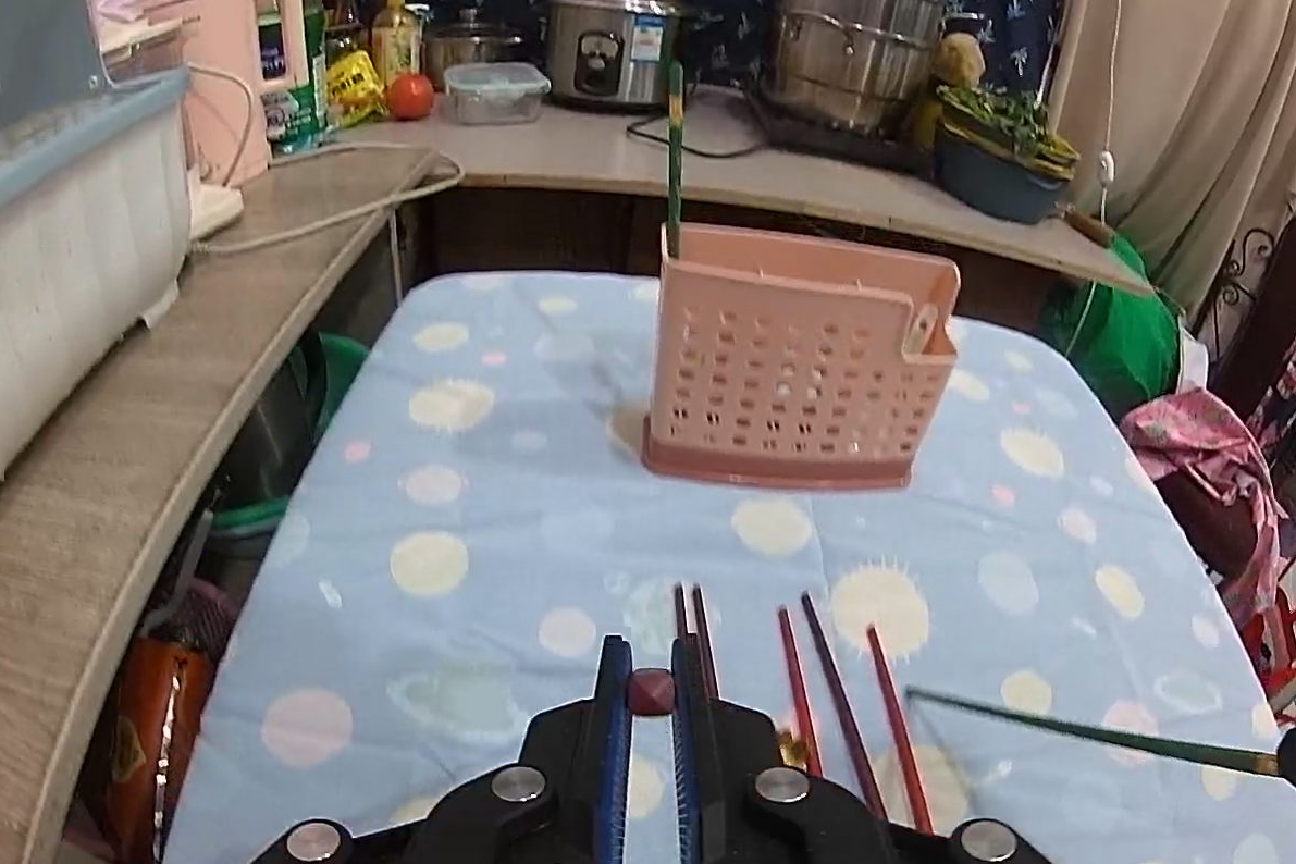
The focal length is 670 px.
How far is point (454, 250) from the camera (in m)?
0.899
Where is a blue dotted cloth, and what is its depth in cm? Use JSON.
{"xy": [476, 522], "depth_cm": 38.6}
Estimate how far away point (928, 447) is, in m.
0.473
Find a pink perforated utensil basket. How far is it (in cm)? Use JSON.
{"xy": [802, 360], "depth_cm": 36.6}
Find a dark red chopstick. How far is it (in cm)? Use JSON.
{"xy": [887, 684], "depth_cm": 32.7}
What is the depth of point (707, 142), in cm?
88.8
